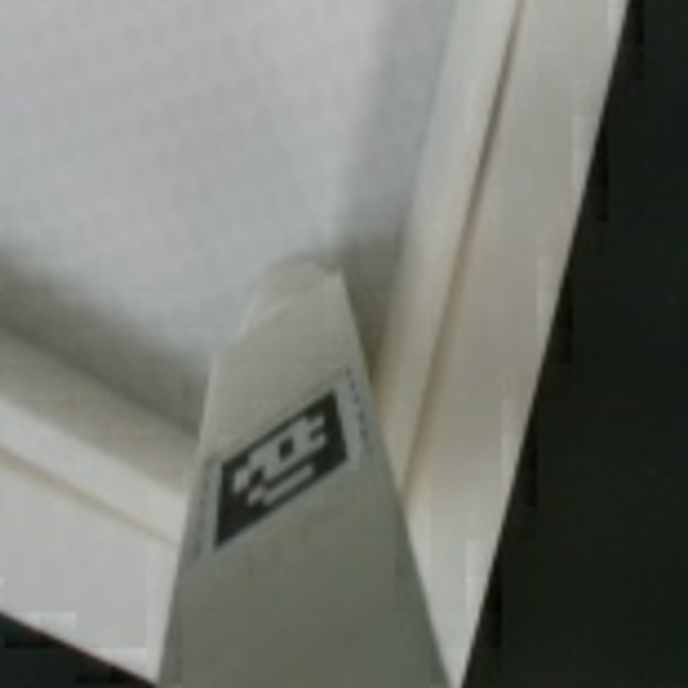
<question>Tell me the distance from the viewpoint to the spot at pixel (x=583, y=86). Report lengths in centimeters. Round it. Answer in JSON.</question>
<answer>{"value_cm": 16}</answer>
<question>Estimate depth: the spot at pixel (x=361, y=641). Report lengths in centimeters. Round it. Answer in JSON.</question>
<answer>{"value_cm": 7}</answer>
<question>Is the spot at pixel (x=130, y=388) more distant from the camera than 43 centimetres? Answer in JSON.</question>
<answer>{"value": false}</answer>
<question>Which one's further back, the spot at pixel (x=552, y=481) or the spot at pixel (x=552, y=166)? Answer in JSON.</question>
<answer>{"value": "spot at pixel (x=552, y=481)"}</answer>
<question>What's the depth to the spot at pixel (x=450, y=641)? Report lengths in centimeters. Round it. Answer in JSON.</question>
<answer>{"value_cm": 17}</answer>
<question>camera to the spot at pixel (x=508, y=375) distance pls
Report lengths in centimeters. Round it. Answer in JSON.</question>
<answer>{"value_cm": 16}</answer>
